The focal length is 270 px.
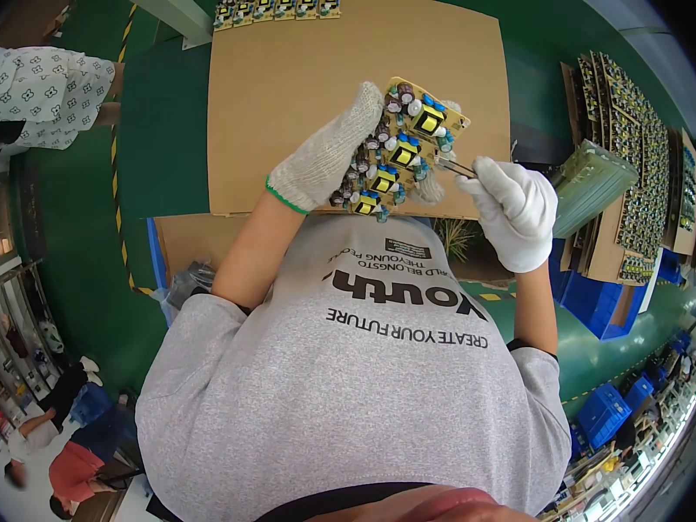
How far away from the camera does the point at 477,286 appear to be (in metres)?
0.845

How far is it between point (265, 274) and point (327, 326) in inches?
4.84

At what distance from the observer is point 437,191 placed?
20.9 cm

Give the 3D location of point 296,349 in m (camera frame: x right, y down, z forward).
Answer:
(-0.036, 0.062, 0.179)

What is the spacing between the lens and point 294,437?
134 millimetres

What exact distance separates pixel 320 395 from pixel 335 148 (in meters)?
0.165

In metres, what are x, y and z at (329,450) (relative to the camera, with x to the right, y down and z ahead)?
(-0.009, 0.114, 0.132)

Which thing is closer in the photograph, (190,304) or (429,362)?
(429,362)

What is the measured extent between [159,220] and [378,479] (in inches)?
31.85

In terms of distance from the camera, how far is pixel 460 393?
167mm

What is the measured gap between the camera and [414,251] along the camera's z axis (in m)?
0.322

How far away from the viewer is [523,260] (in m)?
0.210

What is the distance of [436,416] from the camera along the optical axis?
0.515ft

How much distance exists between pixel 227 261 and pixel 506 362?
29.3cm

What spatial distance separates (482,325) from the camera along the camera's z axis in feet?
0.690

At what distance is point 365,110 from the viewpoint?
0.483ft

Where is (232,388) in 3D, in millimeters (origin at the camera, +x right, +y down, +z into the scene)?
(-76, 85, 152)

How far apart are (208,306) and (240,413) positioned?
153mm

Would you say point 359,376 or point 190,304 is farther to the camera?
point 190,304

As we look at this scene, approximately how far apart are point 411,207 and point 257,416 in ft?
1.211
